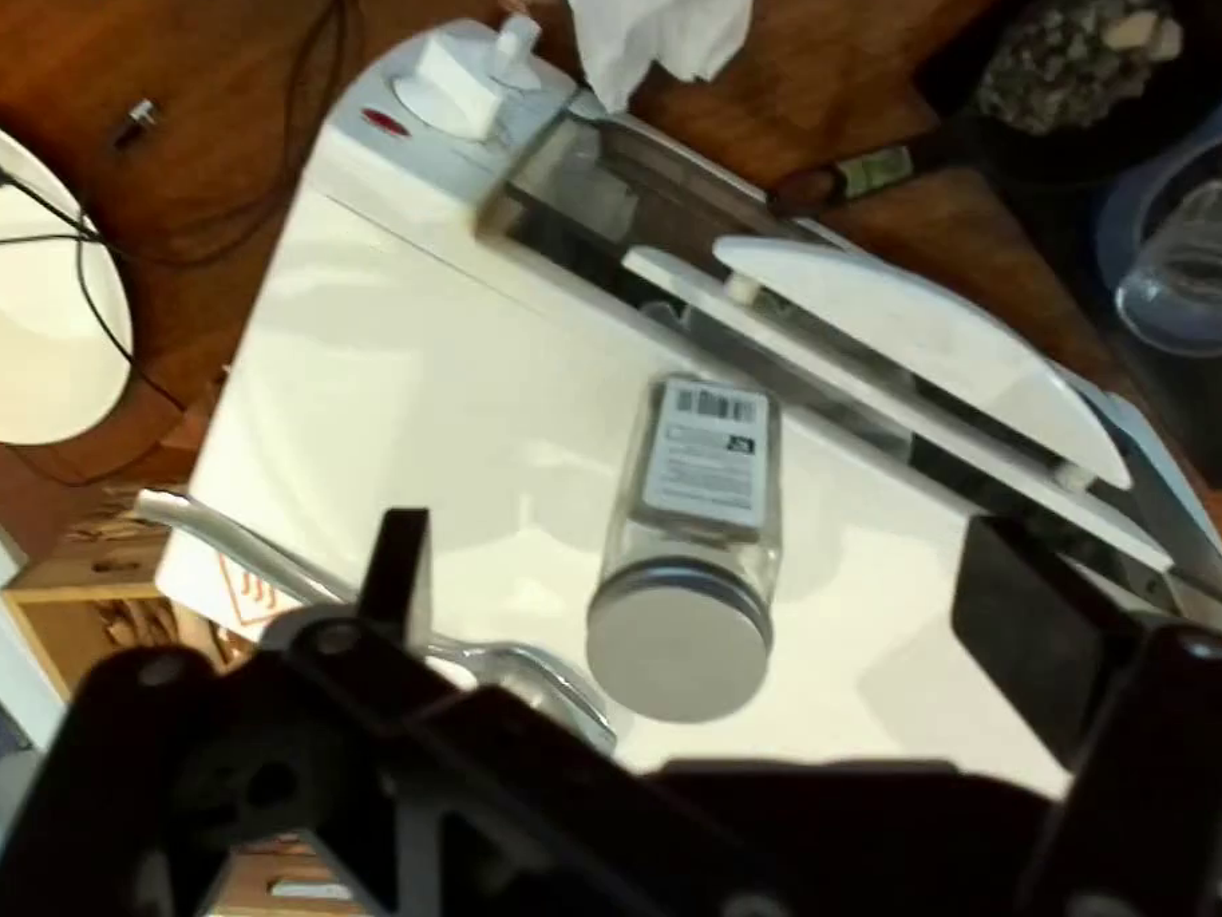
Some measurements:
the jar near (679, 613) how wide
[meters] 0.042
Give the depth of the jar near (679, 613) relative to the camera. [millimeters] 223
